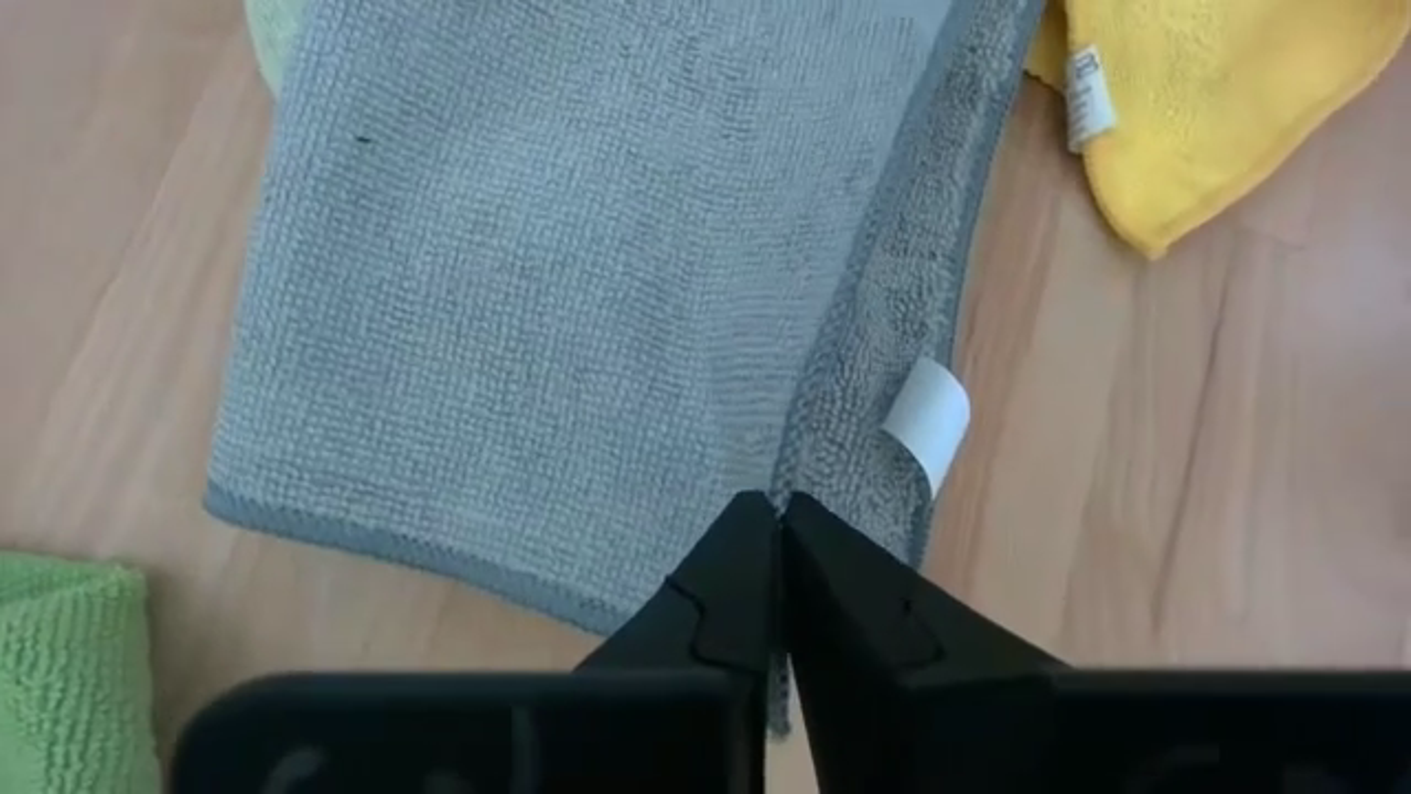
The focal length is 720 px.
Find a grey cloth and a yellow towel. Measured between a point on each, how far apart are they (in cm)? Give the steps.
Grey cloth: pixel (609, 239), depth ≈ 15.5 cm
Yellow towel: pixel (1231, 73), depth ≈ 18.6 cm
Gap across the image ≈ 16.7 cm
Depth gap = 18.6 − 15.5 = 3.1 cm
Total distance = √(gap across the image² + depth gap²) = √(16.7² + 3.1²) = 17.0 cm
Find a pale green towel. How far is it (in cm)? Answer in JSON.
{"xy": [76, 680], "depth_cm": 12.5}
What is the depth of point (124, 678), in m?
0.130
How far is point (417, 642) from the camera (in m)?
0.155
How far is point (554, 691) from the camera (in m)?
0.035
